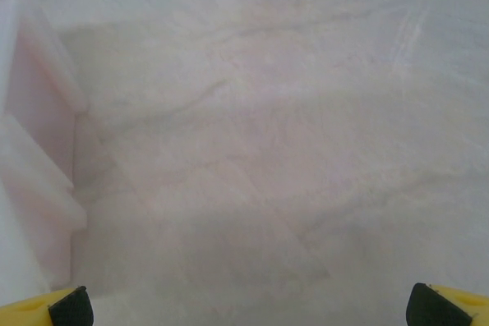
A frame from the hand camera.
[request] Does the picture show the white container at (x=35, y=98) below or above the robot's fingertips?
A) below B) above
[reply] B) above
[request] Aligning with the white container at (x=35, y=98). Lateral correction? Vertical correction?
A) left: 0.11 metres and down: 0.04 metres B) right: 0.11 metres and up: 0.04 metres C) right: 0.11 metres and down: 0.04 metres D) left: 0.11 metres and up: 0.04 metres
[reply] D) left: 0.11 metres and up: 0.04 metres
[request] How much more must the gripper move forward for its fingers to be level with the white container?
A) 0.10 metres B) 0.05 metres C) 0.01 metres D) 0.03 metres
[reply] A) 0.10 metres
